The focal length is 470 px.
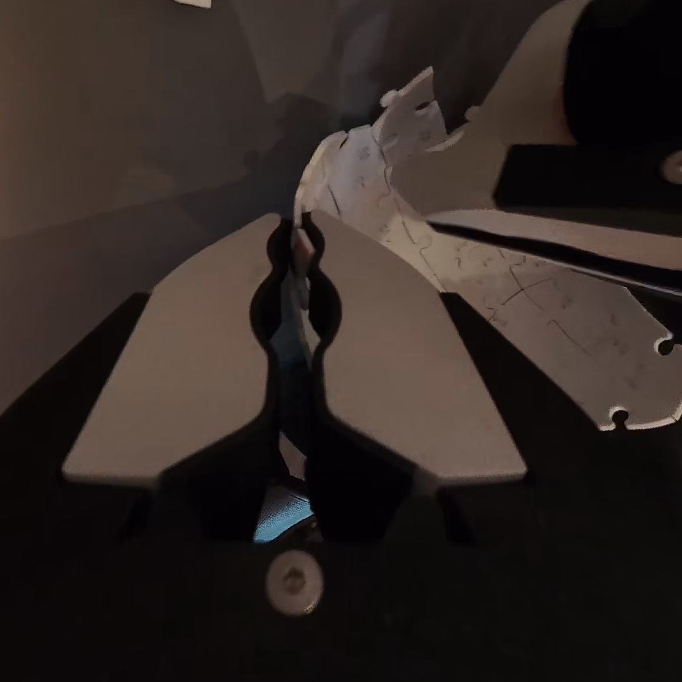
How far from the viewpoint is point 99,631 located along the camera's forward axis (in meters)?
0.05

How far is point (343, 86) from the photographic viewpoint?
12.7 centimetres

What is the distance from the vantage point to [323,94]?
0.13m

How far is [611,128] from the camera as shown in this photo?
0.278ft

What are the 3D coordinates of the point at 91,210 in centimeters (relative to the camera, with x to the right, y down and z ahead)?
(-6.9, -3.7, 12.1)

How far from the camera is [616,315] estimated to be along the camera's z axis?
0.18 m

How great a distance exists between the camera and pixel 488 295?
0.19 m

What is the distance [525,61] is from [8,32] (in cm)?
11.7

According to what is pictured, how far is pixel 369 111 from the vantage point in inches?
5.51

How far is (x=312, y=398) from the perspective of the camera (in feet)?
0.25

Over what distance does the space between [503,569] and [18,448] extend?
0.207ft

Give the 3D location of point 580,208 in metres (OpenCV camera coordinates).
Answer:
(0.043, -0.025, 0.088)

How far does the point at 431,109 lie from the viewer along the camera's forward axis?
14.8 cm

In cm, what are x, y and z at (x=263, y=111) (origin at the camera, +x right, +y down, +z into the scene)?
(-2.2, -6.5, 12.1)
